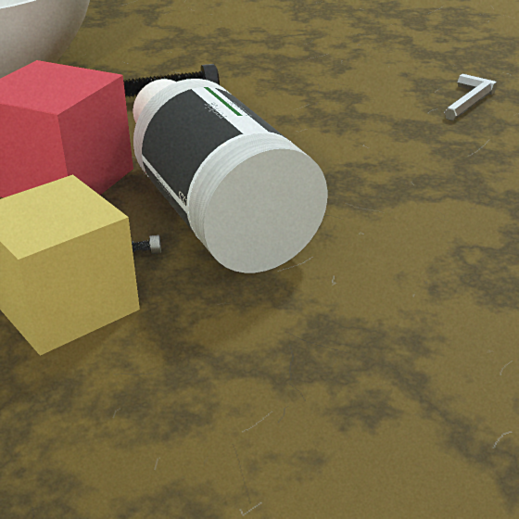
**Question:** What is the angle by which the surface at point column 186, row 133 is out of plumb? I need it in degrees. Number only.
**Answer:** 52

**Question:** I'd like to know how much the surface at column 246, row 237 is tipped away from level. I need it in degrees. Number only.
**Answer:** 90

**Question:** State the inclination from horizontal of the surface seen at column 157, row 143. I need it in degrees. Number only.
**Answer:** 64

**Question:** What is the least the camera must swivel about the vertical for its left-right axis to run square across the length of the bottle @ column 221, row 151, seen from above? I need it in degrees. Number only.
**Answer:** 27

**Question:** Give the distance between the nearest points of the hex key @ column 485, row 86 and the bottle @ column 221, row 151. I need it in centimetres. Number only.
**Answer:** 13.3

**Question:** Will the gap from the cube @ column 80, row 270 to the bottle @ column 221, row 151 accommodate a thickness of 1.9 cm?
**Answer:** yes

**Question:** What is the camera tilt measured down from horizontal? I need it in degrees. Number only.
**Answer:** 34

